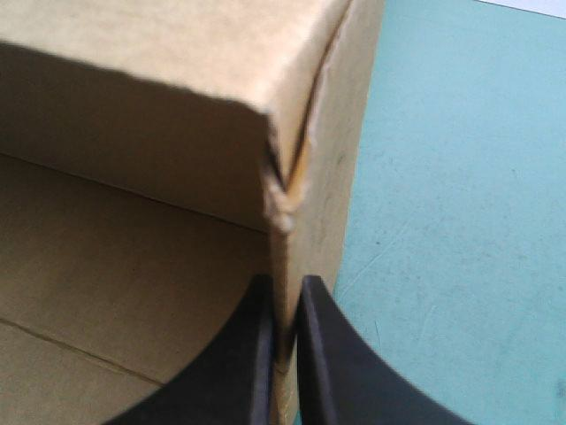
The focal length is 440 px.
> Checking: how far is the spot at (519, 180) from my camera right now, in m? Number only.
0.308
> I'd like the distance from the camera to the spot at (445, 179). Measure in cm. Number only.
30.9
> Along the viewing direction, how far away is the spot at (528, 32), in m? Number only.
0.408
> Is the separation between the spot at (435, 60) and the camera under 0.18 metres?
Nope.
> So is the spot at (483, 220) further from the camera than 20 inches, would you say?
Nope.
